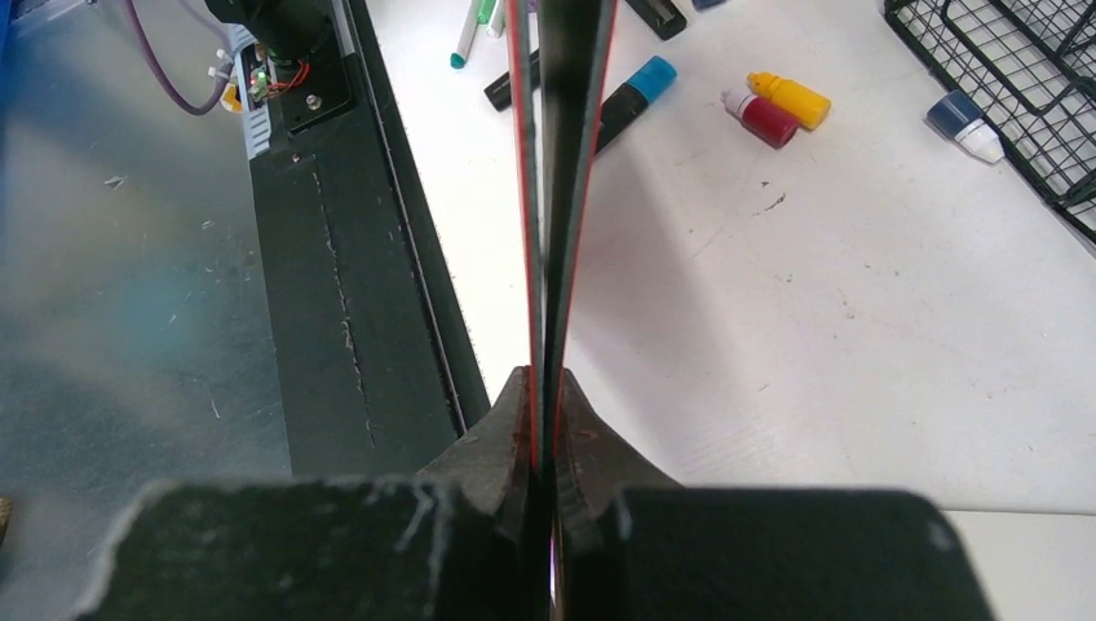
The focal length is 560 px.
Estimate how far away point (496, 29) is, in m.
0.49
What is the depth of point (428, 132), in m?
0.47
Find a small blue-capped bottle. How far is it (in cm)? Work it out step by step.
Position in the image: (953, 115)
Edges: (940, 100), (999, 160)
Size in the image = sqrt((999 - 940)^2 + (160 - 100)^2) = 84 px
Actual size ≈ 5.2 cm
Distance = focal length * actual size / size in the image = 560 * 5.2 / 84 = 34.7 cm
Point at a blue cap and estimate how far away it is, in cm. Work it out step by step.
Position in the image: (655, 74)
Edges: (638, 92), (667, 63)
Size in the image = sqrt((667 - 638)^2 + (92 - 63)^2) = 41 px
Actual size ≈ 3.2 cm
Distance = focal length * actual size / size in the image = 560 * 3.2 / 41 = 43.7 cm
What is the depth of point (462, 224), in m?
0.44
